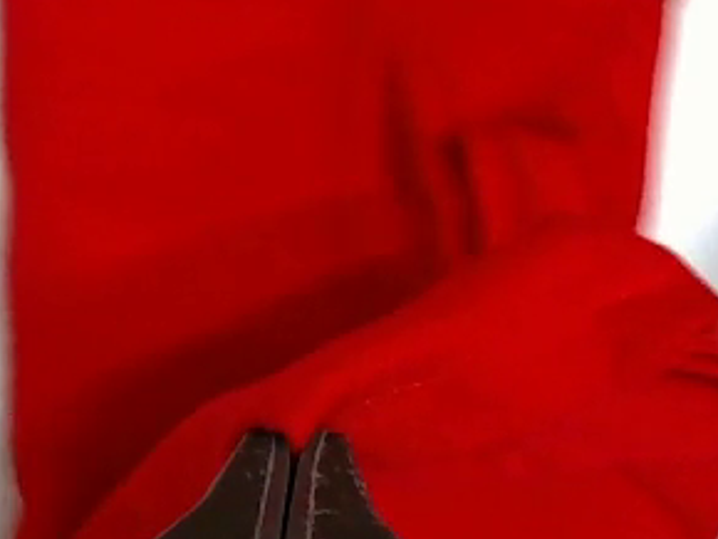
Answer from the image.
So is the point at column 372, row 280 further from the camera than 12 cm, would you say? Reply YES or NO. YES.
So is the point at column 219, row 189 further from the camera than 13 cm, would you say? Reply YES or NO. YES.
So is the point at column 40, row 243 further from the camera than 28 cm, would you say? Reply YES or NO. NO.
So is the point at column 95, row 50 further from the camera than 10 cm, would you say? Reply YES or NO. YES.
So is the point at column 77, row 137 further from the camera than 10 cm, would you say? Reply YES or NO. YES.
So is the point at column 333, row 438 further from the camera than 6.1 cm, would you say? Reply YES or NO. YES.
